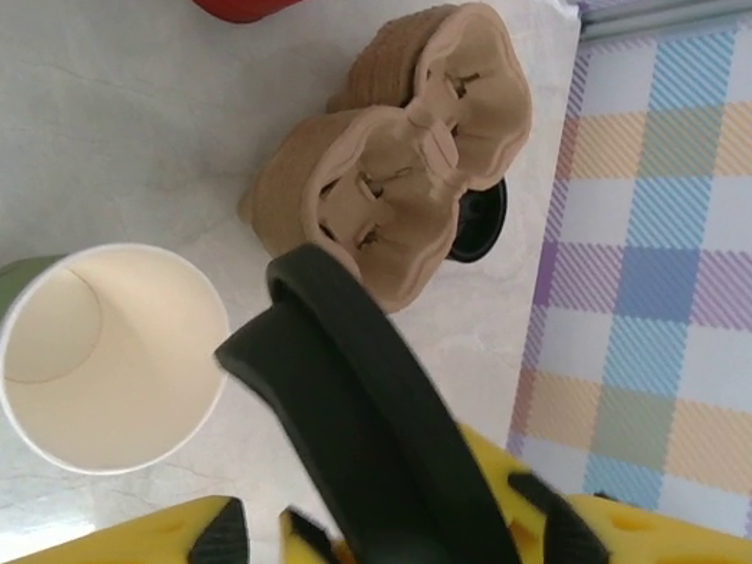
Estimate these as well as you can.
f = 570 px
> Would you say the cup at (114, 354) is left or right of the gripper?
Looks like left.
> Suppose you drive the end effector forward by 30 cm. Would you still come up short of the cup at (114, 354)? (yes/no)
No
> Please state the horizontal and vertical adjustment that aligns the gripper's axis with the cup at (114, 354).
It's 14.4 cm to the left and 7.5 cm down in the gripper's frame.
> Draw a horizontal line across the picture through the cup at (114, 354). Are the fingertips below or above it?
In the picture, the fingertips are below the cup at (114, 354).
